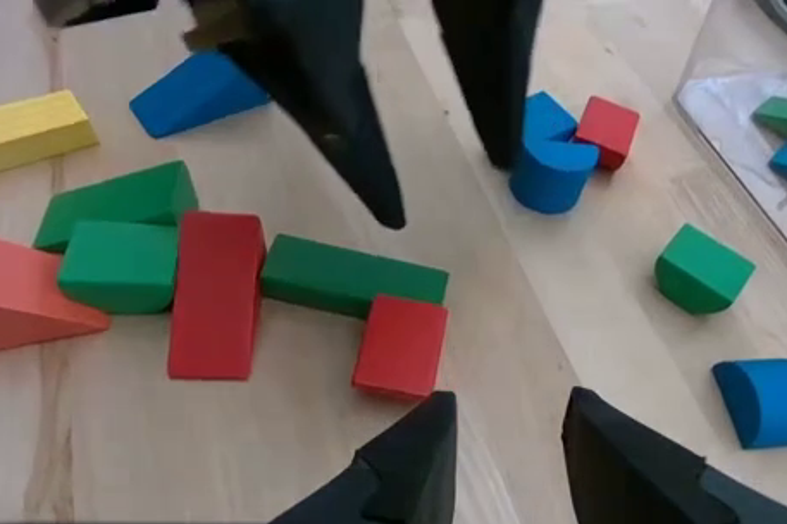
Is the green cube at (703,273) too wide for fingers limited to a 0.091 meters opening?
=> No.
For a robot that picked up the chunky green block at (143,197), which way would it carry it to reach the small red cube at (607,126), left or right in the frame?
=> Right.
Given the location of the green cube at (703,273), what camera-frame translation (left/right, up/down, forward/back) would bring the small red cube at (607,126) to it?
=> Right by 0.032 meters, down by 0.081 meters and back by 0.045 meters.
